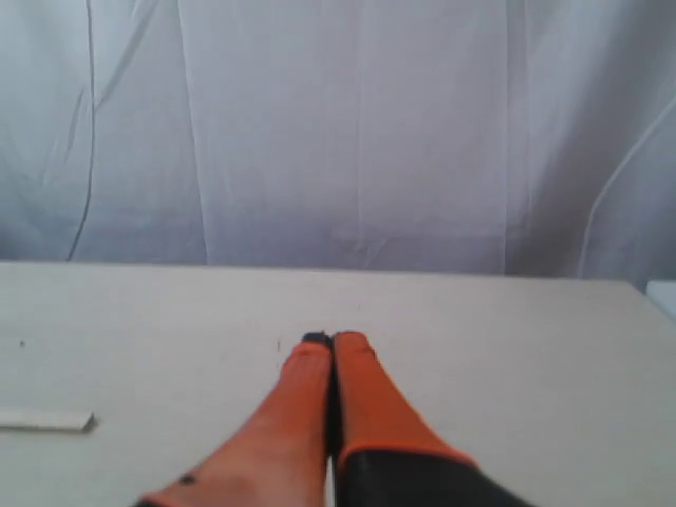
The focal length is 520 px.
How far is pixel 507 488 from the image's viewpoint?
376 mm

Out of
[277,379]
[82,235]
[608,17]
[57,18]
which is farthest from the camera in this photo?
[82,235]

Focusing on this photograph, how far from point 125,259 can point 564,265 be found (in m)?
0.707

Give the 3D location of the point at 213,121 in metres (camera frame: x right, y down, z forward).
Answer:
(-0.180, -0.161, 0.768)

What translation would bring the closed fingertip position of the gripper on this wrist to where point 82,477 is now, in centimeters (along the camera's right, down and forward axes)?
(-18.4, 14.7, 26.2)

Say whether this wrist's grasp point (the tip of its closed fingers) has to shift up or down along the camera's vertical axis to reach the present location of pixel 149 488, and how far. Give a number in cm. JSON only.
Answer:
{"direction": "down", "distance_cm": 15.1}

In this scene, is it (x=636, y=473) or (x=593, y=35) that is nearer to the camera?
(x=636, y=473)

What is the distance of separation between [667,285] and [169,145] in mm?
700

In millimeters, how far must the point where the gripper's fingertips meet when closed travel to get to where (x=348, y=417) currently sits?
37

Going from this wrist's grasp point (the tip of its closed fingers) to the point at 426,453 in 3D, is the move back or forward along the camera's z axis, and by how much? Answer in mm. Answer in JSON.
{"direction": "back", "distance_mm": 49}

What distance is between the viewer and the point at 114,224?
85.7 cm

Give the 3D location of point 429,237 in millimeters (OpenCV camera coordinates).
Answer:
(142, 9, 798)

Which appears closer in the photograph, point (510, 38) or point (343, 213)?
point (510, 38)

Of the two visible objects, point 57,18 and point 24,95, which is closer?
point 57,18

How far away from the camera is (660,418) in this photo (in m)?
0.445

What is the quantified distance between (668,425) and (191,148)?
0.671 meters

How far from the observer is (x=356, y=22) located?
0.692 metres

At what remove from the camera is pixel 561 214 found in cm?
76.6

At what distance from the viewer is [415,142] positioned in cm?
74.6

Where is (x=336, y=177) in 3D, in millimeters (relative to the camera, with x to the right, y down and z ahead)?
(0, -80, 780)

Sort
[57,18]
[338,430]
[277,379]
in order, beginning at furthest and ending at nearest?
1. [57,18]
2. [277,379]
3. [338,430]

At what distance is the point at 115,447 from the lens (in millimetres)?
411

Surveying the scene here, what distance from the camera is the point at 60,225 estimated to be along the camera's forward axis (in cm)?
87.0

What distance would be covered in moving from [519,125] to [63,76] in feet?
2.146

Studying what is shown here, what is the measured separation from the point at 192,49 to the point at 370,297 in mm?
422

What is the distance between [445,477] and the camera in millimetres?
65

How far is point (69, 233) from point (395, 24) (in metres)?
0.620
